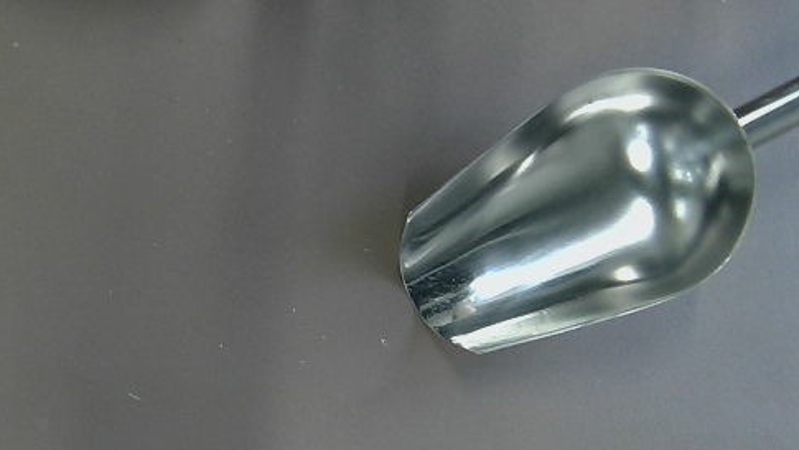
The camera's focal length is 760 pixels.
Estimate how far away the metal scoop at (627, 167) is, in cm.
31.9
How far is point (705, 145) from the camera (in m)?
0.307
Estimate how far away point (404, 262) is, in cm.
34.4
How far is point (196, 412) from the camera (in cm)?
35.1
